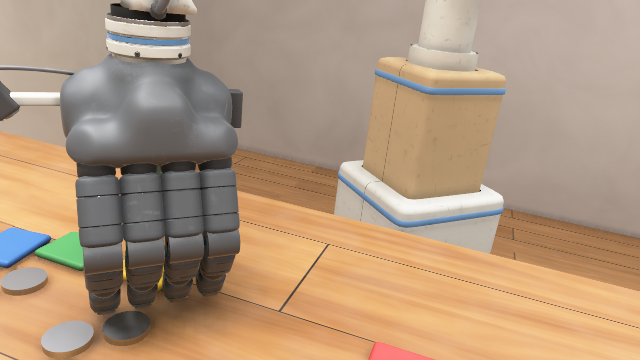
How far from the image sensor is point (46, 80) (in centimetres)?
248.3

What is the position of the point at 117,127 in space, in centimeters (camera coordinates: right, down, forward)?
(-13.9, -3.6, 32.7)

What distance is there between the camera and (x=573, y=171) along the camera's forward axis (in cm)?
256.3

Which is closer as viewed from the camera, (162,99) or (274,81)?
(162,99)

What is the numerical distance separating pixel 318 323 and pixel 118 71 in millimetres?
263

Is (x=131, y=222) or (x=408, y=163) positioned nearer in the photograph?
(x=131, y=222)

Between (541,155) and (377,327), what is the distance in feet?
8.090

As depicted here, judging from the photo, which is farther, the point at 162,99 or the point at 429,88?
the point at 429,88

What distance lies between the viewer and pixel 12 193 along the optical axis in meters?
0.591

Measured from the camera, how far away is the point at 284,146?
10.172 ft

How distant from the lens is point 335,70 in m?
2.826

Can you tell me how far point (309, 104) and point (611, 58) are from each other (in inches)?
63.71

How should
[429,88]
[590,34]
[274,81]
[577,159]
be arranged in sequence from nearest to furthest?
[429,88] → [590,34] → [577,159] → [274,81]

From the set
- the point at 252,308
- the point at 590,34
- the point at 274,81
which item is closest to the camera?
the point at 252,308

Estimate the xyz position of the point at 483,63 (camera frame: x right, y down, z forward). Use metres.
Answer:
(0.871, -0.620, 2.542)

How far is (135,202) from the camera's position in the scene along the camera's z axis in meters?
0.340

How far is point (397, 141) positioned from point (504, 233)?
1.775 metres

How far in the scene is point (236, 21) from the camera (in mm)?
2937

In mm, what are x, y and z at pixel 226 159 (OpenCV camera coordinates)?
(-73, -16, 371)

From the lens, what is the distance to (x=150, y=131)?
329 mm

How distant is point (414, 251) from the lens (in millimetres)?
563

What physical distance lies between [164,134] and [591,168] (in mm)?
2685

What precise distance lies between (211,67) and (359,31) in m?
1.012
